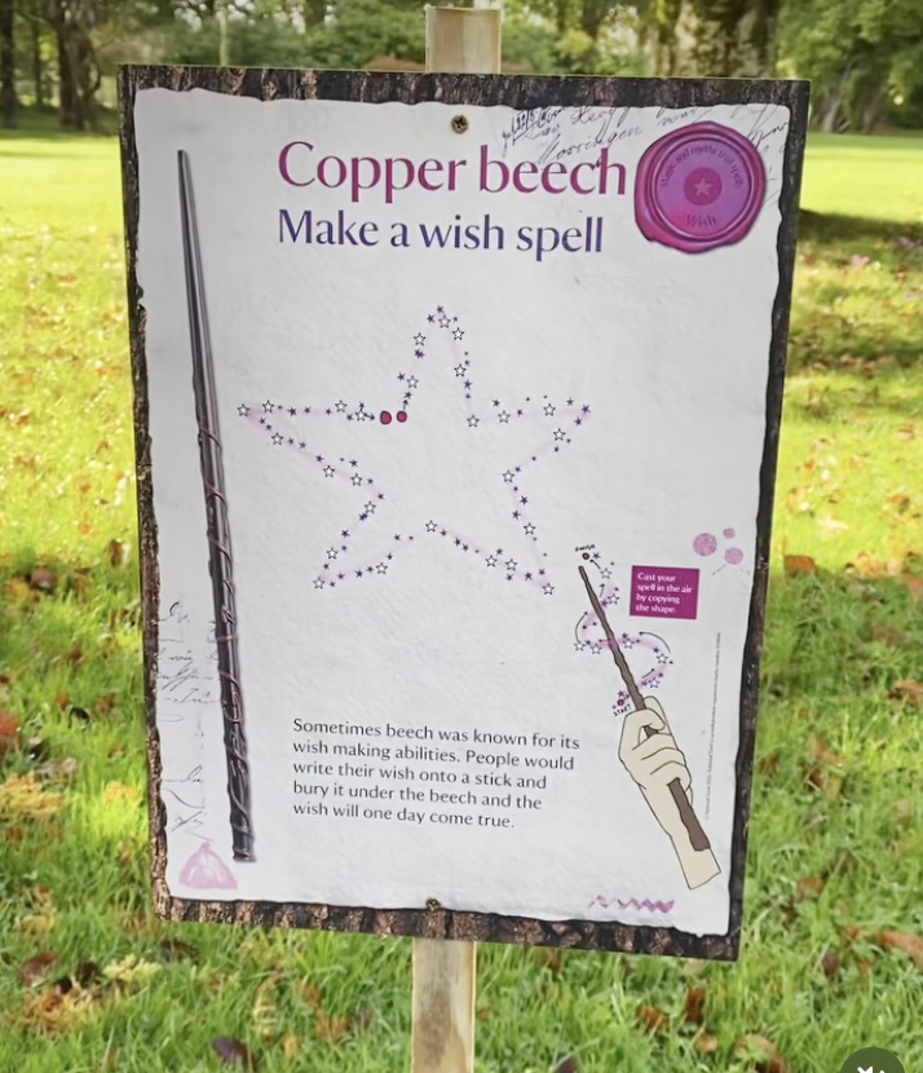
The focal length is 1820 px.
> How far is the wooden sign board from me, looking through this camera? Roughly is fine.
35 in
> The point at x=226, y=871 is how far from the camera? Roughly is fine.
38 in
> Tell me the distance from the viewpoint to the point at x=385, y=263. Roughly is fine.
34 in
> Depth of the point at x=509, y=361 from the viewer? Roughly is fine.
35 in
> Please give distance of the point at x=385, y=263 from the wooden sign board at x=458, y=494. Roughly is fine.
5 in
